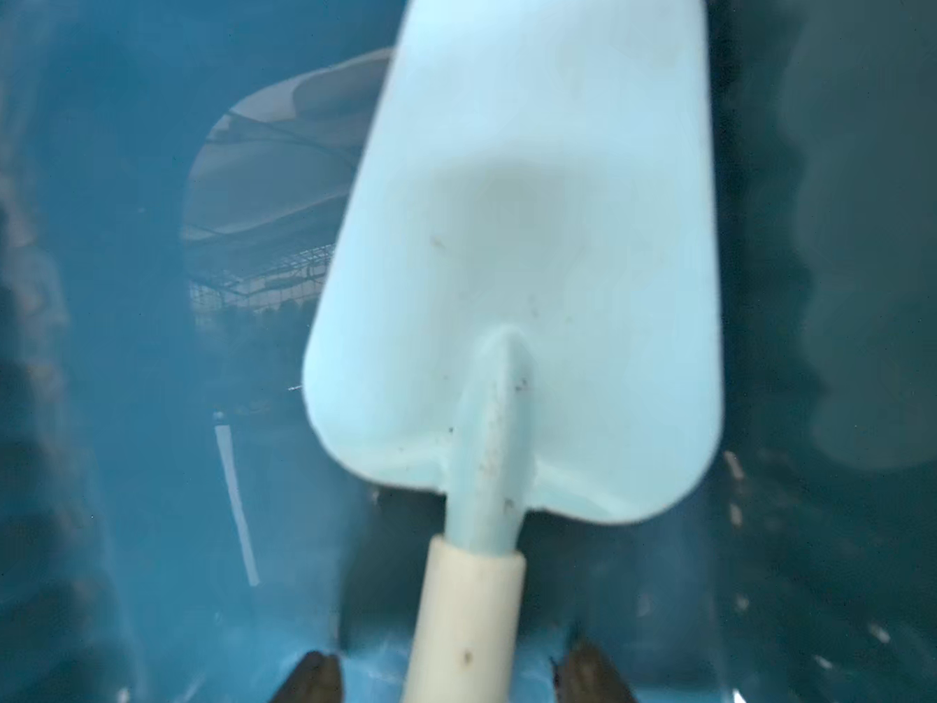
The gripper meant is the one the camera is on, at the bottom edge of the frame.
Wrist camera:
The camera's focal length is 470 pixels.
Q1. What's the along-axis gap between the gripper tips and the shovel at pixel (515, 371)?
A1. 1.5cm.

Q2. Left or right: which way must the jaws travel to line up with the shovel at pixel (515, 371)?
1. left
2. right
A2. 2.

